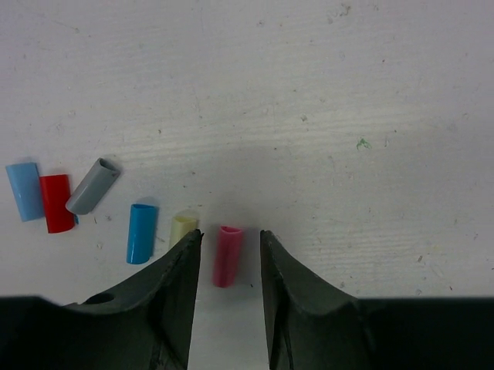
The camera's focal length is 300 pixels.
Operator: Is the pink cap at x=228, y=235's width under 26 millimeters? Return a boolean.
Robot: True
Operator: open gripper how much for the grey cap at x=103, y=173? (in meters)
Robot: 0.012 meters.
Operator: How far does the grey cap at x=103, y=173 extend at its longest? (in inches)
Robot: 1.3 inches.
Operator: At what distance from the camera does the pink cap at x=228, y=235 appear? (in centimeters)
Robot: 15.4 centimeters.
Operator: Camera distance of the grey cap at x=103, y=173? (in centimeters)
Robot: 15.2 centimeters.
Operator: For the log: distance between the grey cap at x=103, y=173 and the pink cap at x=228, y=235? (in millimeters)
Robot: 71 millimeters.
